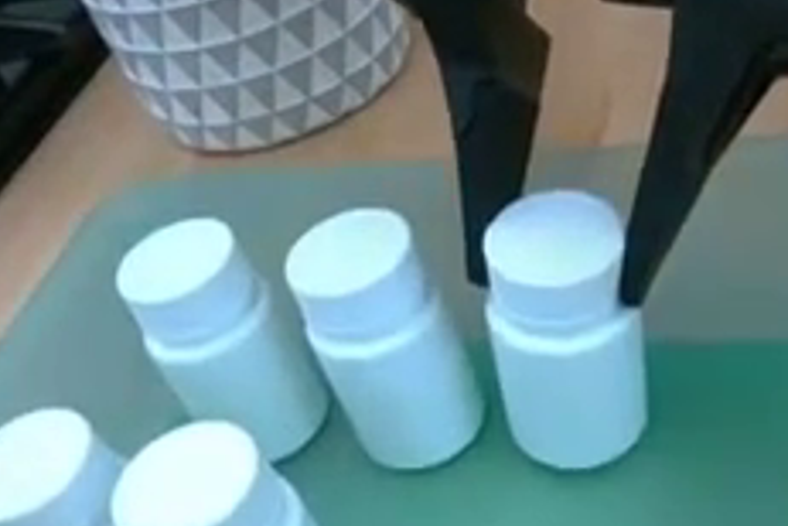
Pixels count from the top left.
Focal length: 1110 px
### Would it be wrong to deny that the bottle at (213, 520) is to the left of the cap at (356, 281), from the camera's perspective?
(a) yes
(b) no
(a) yes

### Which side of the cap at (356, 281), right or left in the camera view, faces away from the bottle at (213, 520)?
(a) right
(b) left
(a) right

